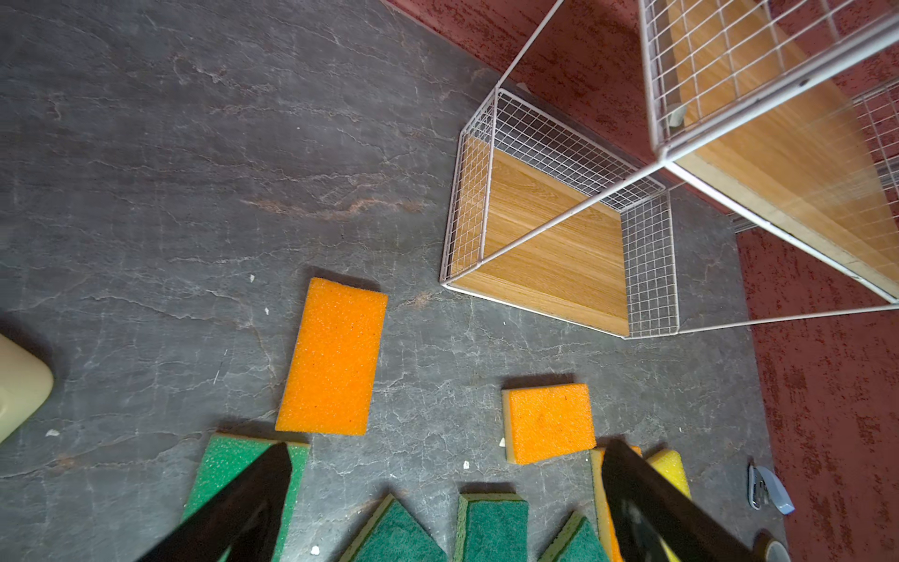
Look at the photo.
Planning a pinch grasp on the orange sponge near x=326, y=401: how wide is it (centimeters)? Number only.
6.8
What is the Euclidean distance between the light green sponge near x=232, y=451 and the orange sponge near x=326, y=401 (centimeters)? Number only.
6.8
